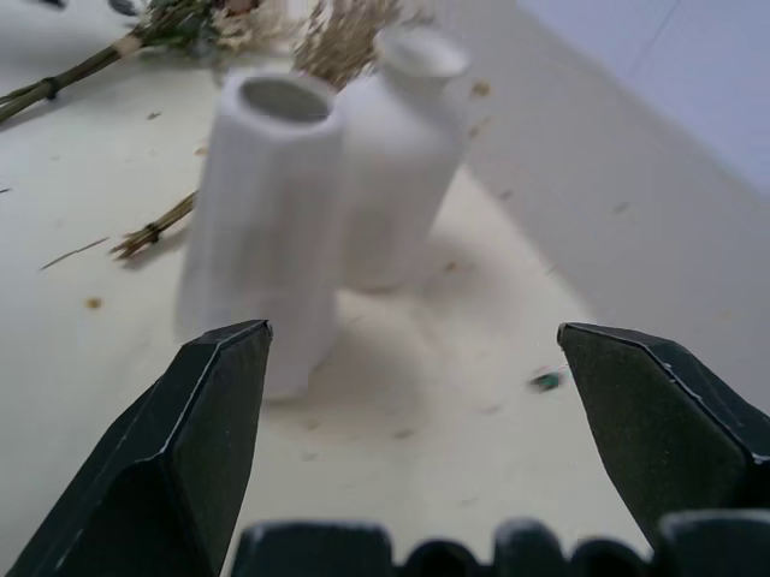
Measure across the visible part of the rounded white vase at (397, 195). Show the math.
Physical span ≈ 14.5 cm
Edges: (393, 287), (406, 27)
Span in pixels = √((406 - 393)² + (287 - 27)²) = 260 px
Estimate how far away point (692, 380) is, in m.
0.068
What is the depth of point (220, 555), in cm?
6.8
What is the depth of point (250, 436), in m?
0.087
